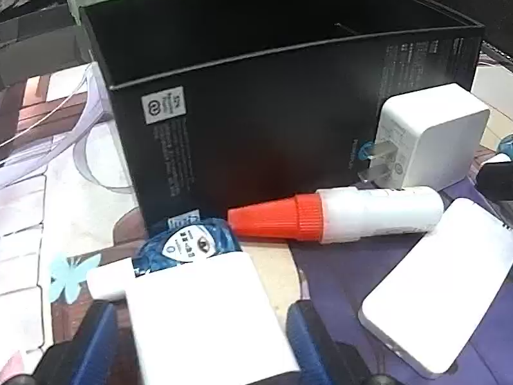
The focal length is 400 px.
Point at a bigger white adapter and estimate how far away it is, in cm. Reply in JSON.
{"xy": [211, 343], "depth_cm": 10.2}
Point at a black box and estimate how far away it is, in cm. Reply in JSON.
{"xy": [250, 87], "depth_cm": 12.6}
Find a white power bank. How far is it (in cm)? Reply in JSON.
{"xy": [429, 306], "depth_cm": 12.1}
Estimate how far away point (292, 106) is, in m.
0.14
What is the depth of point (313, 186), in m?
0.17
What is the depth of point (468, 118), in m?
0.14
